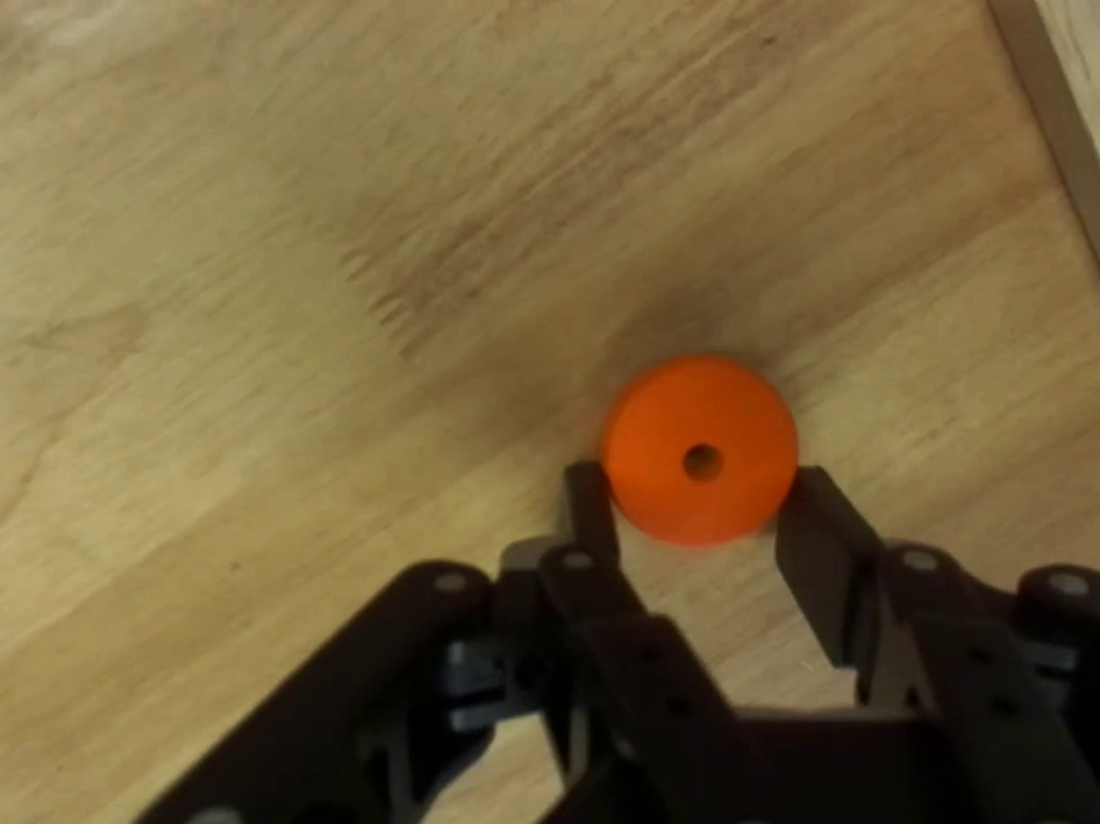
is the orange disc seen at (699,437) over 5 cm wide
(Y/N)
N
